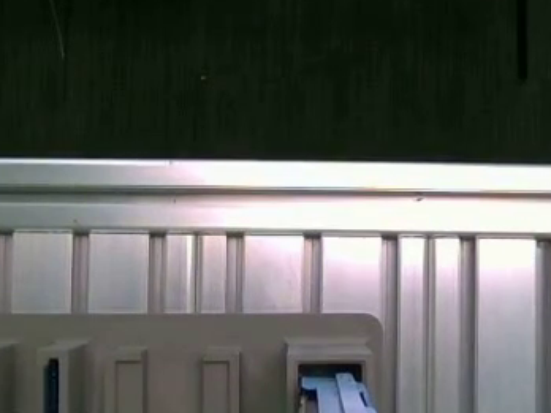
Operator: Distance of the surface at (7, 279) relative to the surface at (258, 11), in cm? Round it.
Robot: 91 centimetres.
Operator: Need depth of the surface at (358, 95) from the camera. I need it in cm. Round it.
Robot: 112 centimetres.
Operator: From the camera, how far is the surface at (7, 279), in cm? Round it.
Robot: 32 centimetres.
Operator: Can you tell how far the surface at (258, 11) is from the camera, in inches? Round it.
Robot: 45 inches.
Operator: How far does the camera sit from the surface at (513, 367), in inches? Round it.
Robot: 12 inches.
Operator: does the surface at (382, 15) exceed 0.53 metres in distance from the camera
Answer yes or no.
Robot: Yes.
